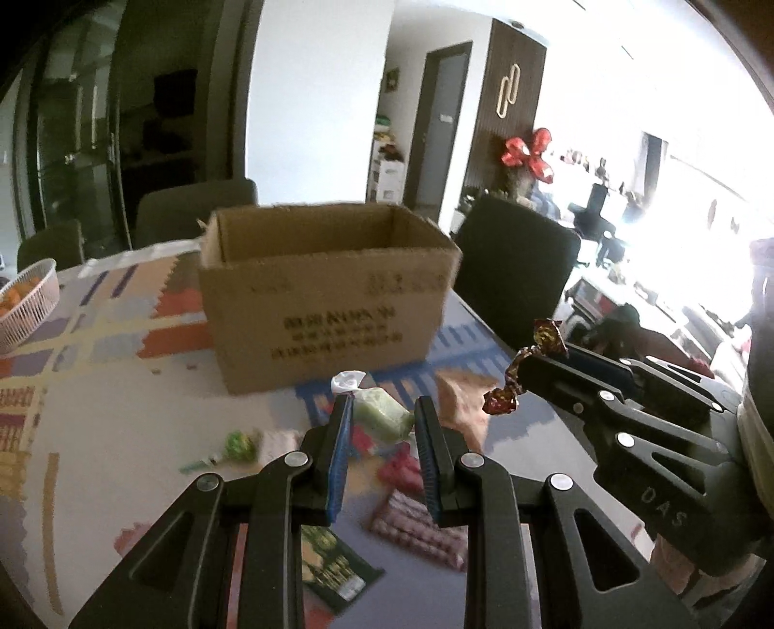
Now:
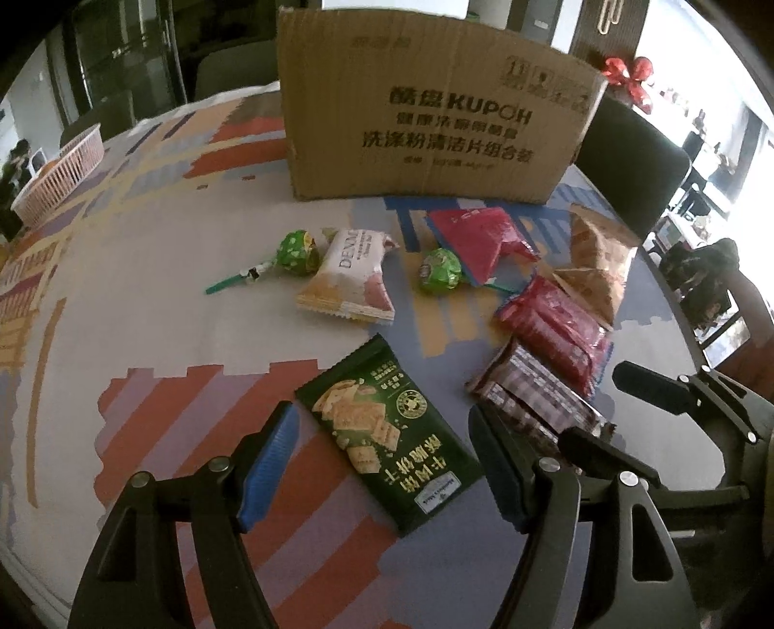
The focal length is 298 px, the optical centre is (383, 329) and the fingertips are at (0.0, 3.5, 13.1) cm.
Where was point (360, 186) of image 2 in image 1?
[276, 382]
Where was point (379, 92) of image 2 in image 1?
[277, 323]
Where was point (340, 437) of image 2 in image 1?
[295, 565]
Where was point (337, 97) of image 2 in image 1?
[247, 330]
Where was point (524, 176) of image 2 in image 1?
[401, 348]
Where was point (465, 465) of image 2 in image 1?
[367, 571]
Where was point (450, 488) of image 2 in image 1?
[359, 585]
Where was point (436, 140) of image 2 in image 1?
[324, 346]
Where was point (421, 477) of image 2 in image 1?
[338, 580]
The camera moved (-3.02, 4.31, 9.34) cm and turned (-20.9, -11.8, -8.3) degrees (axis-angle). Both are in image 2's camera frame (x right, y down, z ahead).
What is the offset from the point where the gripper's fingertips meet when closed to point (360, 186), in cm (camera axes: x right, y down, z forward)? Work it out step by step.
Match in image 1: (276, 382)
Lens distortion: too large to triangulate
Estimated depth ≈ 20.8 cm
Right of the camera ≈ -1.7 cm
Down from the camera ≈ -10.9 cm
From the fingertips = (right, down, depth) − fingertips = (-1.7, -10.9, 20.8) − (0.0, 3.5, 13.1) = (-1.7, -14.4, 7.7) cm
Would the fingertips close on that exact spot? no
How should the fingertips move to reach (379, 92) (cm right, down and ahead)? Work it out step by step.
Match in image 1: (277, 323)
Lens distortion: too large to triangulate
Estimated depth ≈ 13.9 cm
Right of the camera ≈ -0.2 cm
Down from the camera ≈ -14.4 cm
From the fingertips = (right, down, depth) − fingertips = (-0.2, -14.4, 13.9) − (0.0, 3.5, 13.1) = (-0.2, -17.9, 0.8) cm
Would the fingertips close on that exact spot? no
